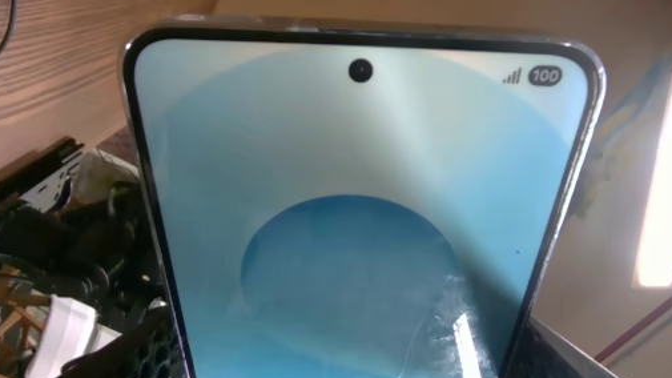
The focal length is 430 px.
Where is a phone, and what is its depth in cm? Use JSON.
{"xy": [361, 153], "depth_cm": 7.0}
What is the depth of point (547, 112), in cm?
6.6
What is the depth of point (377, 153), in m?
0.070
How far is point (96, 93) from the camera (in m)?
0.567
